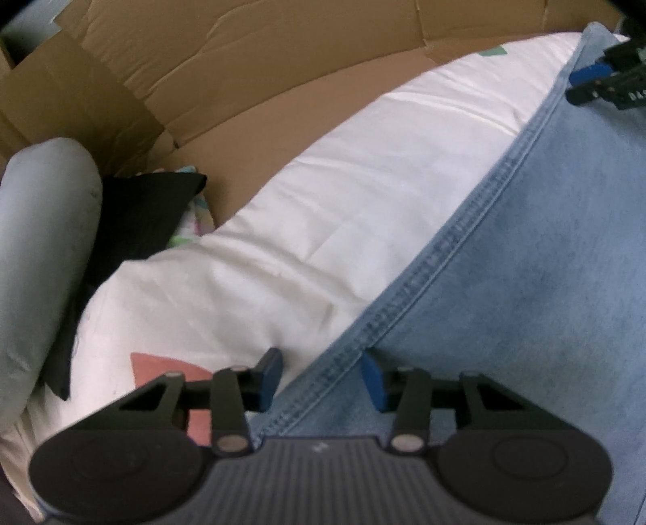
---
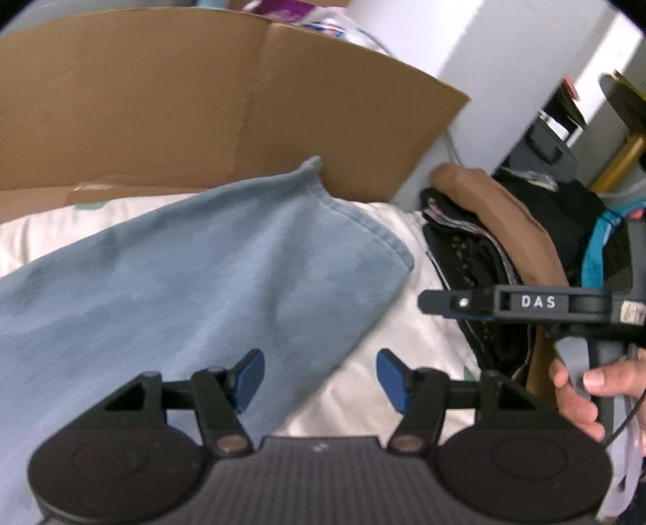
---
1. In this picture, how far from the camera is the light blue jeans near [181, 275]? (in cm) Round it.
23 cm.
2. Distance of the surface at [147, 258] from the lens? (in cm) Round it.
23 cm.
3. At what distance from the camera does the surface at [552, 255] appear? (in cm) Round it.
28 cm.
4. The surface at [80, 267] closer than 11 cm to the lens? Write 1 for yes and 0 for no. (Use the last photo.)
0
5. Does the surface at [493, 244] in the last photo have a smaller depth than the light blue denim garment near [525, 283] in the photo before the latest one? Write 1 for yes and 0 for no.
0
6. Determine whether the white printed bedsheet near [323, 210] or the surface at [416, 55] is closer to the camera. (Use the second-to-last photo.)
The white printed bedsheet near [323, 210].
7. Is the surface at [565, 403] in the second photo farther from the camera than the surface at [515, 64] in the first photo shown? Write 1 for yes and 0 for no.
0
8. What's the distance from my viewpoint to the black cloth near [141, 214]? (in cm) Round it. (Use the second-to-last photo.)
22 cm.
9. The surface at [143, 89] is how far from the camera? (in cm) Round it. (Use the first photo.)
22 cm.
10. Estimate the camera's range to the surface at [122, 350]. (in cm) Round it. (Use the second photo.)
18 cm.
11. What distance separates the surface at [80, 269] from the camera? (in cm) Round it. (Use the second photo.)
19 cm.
